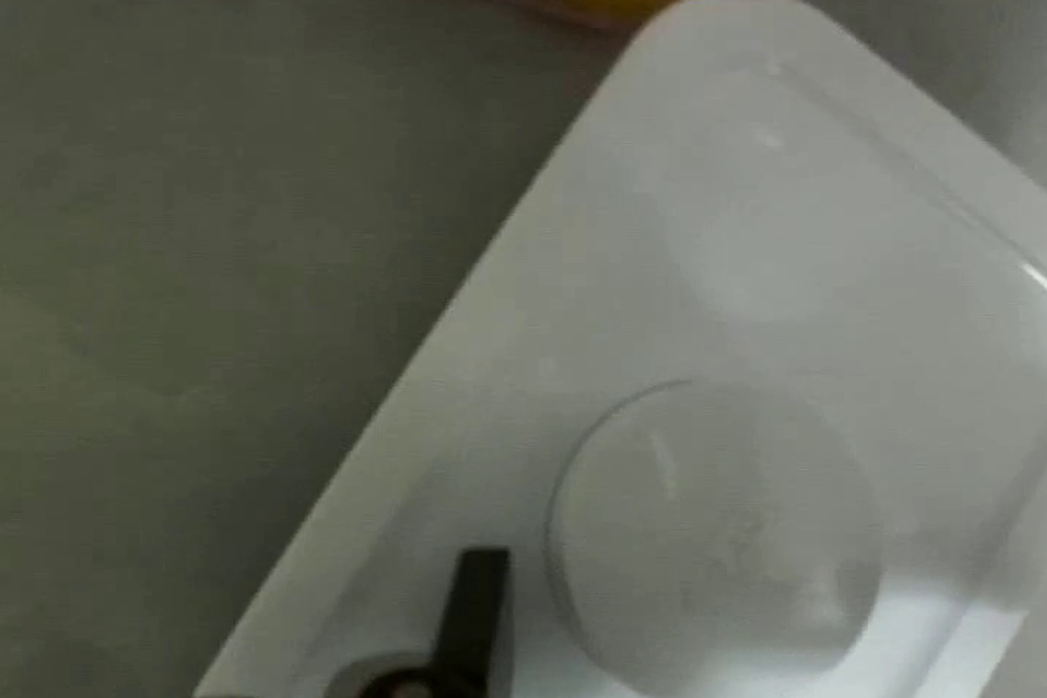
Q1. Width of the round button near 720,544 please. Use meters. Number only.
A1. 0.056

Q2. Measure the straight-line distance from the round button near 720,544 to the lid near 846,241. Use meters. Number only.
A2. 0.057

